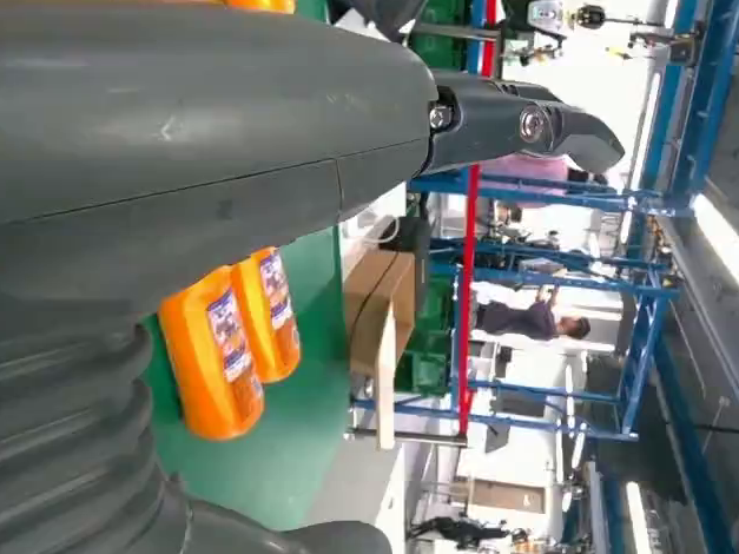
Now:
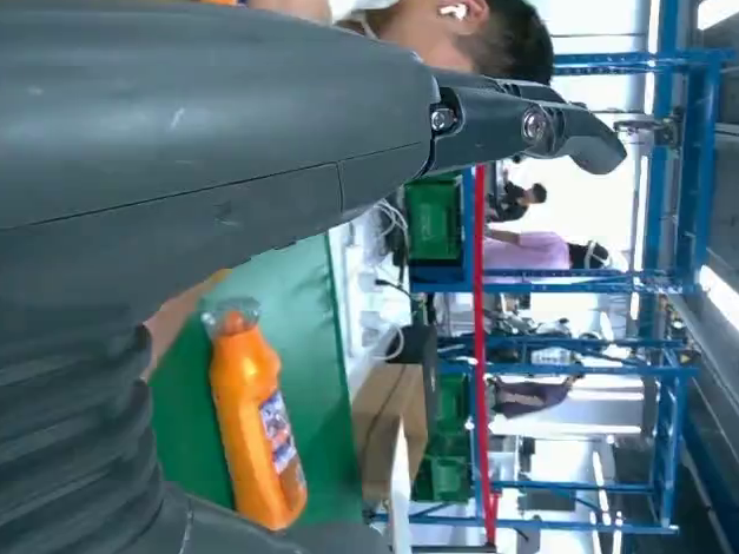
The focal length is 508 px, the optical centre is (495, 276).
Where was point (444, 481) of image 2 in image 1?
[424, 375]
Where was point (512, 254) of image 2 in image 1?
[511, 164]
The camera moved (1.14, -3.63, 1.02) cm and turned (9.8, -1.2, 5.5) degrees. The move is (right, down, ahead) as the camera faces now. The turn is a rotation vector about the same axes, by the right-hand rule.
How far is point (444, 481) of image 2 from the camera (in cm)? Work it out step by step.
Same point in image 1: (424, 375)
Lens distortion: small
Without the rotation = (424, 375) rotated by (-9.8, 1.2, -5.5) degrees = (446, 475)
Disparity in y = 475 − 481 = -6 px, too small to triangulate
Estimated depth ≈ 282.2 cm
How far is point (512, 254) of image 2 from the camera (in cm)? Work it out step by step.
Same point in image 1: (511, 164)
Lens distortion: small
Without the rotation = (511, 164) rotated by (-9.8, 1.2, -5.5) degrees = (515, 251)
Disparity in x = 515 − 512 = 3 px, too small to triangulate
Estimated depth ≈ 286.2 cm
